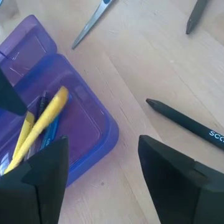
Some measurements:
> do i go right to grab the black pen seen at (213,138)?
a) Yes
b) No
a
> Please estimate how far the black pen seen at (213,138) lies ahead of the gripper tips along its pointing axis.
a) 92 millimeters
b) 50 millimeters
b
